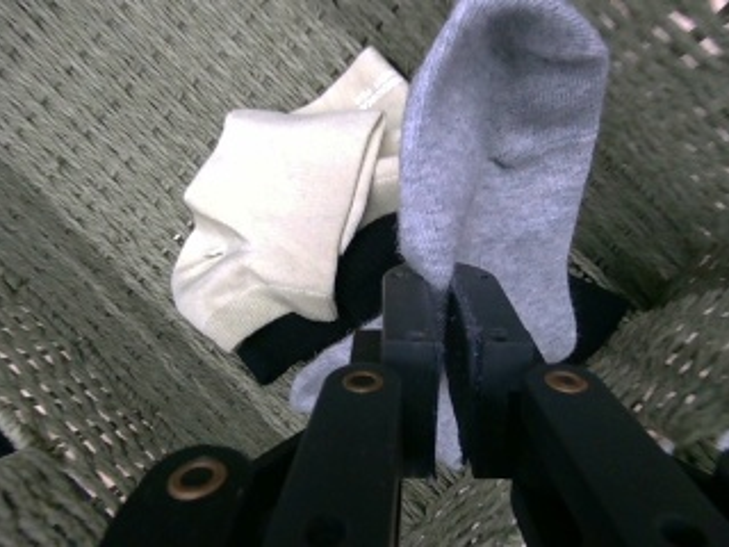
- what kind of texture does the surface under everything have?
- a woven, wicker-like texture
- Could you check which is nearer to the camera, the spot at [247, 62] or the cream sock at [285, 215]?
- The cream sock at [285, 215]
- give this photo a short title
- gripper picking up a sock
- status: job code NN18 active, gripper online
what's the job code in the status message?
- NN18
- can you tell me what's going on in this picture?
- a black gripper is holding a grey sock above some cream and black socks on a woven surface.
